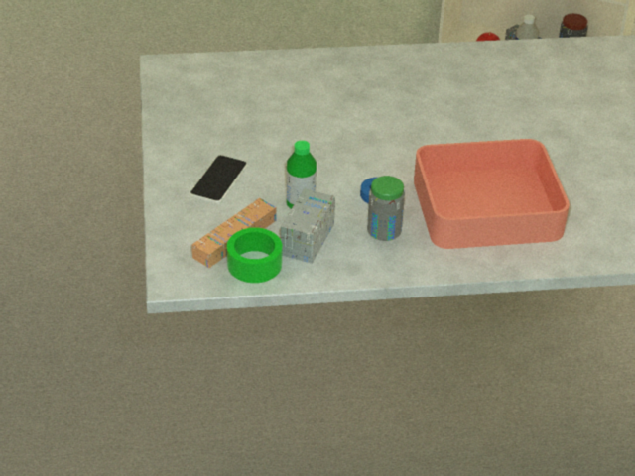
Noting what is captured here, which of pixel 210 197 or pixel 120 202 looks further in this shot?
pixel 120 202

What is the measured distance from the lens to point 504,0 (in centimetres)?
408.9

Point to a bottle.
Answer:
(300, 173)

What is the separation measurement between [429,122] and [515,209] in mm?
329

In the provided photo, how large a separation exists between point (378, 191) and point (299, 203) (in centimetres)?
15.4

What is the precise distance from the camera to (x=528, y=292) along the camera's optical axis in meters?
3.713

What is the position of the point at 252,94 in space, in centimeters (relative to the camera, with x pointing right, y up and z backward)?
(-14.2, 31.3, -296.7)

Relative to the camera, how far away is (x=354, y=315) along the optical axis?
11.891 feet

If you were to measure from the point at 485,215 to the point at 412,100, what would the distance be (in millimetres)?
411

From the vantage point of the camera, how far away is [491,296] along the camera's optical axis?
12.129 feet

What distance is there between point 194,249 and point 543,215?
0.660 metres

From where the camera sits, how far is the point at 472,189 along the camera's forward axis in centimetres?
273.0

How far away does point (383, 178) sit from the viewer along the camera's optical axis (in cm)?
256.7

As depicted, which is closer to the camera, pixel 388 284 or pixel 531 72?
pixel 388 284

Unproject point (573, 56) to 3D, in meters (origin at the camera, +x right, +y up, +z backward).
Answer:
(0.588, 0.418, -3.117)

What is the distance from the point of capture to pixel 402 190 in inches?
100.17

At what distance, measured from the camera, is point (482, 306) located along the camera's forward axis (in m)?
3.663

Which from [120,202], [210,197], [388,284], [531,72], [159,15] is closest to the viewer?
[388,284]
